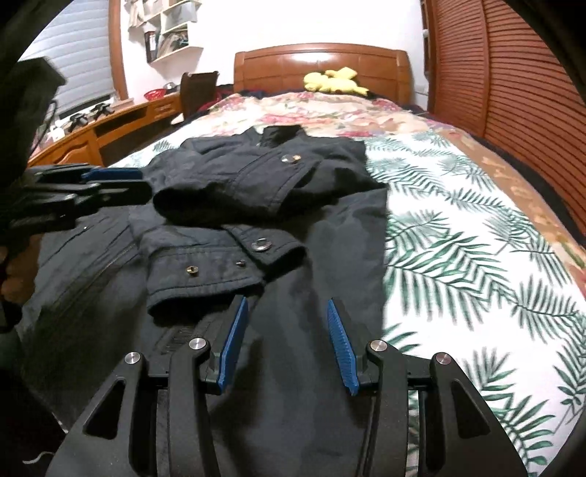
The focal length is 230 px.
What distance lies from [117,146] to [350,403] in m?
1.75

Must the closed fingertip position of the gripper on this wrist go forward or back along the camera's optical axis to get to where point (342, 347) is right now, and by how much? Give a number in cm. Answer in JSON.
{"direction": "back", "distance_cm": 4.7}

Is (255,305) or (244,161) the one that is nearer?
(255,305)

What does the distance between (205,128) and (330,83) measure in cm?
99.8

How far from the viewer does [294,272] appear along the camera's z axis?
17.3cm

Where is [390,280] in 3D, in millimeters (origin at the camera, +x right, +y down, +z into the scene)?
(91, 32, 180)

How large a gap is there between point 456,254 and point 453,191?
15.0 centimetres

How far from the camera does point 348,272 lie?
0.17m

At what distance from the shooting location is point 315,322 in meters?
0.14

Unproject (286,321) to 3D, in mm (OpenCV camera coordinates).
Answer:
(0, 50, 139)

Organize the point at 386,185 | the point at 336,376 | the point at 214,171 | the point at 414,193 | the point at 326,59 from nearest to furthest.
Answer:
the point at 336,376, the point at 214,171, the point at 386,185, the point at 414,193, the point at 326,59

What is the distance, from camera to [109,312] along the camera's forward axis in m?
0.14

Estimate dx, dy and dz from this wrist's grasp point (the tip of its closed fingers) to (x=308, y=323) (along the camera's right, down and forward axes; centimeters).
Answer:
(1.3, 1.4, 0.8)

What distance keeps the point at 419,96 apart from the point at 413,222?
1.91 m

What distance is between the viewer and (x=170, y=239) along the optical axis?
0.18 metres

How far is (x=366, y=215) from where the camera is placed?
0.726 ft

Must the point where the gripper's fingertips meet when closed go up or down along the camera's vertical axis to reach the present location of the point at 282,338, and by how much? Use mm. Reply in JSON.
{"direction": "down", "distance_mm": 22}

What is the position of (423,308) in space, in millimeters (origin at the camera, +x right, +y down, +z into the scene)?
(109, 51, 149)

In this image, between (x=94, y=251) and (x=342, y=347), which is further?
(x=94, y=251)

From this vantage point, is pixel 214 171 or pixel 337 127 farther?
pixel 337 127

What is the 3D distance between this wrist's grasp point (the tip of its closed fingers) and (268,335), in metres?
0.03

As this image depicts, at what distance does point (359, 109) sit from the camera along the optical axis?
3.520 feet

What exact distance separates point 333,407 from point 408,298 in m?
0.11

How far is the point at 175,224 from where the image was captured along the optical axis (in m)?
0.21

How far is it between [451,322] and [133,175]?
0.29m

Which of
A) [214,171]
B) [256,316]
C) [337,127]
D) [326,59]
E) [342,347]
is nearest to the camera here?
[342,347]

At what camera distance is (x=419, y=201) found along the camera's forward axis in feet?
0.88
